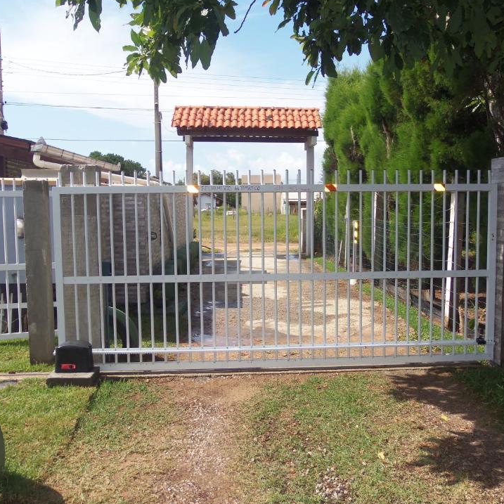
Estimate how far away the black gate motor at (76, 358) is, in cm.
487.1
